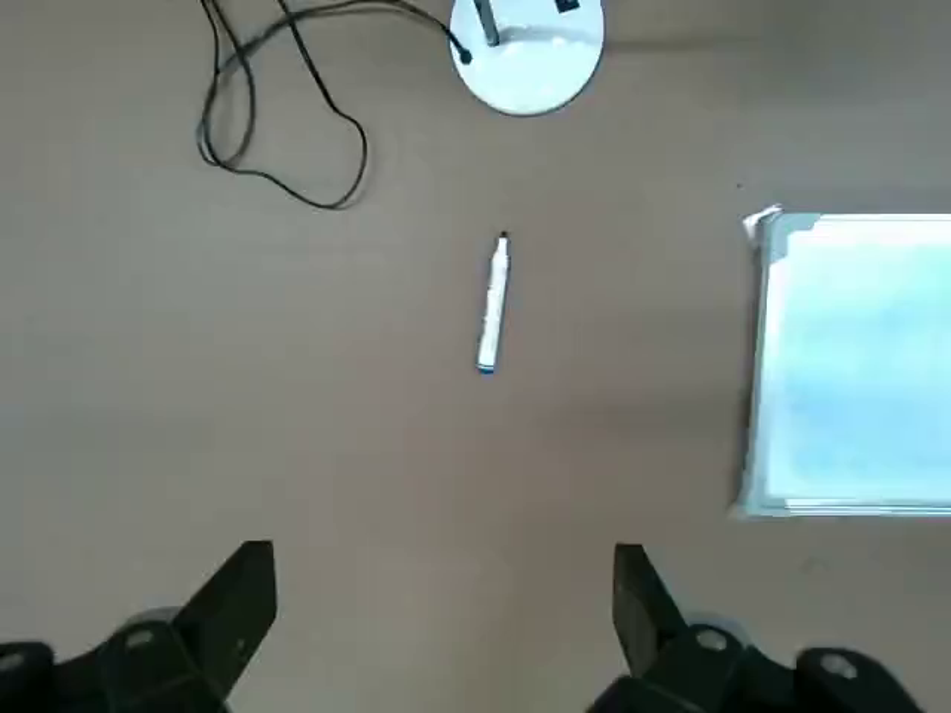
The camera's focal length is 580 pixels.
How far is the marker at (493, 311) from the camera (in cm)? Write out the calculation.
Real span ~ 13.7 cm
Endpoints: (485, 373), (504, 232)
Span in pixels = sqrt((504 - 485)**2 + (373 - 232)**2) = 142 px
Depth = focal length * real span / span in pixels = 580 * 13.7 / 142 = 56.0 cm
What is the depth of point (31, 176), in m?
0.561
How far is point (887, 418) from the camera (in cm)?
55.9
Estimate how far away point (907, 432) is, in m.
0.561
